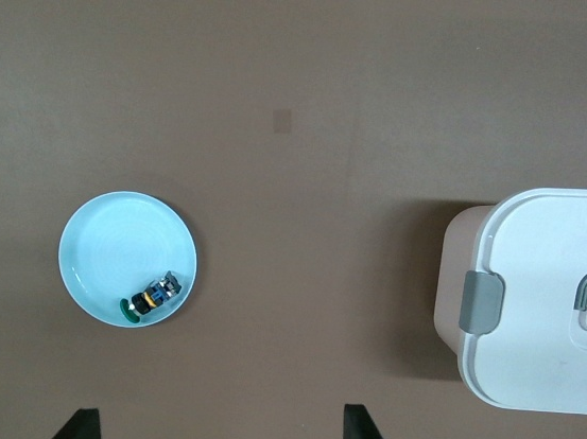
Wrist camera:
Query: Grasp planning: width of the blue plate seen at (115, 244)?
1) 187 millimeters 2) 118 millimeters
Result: 1) 187 millimeters
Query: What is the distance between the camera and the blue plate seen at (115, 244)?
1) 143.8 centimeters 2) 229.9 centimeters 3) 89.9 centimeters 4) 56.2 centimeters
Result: 4) 56.2 centimeters
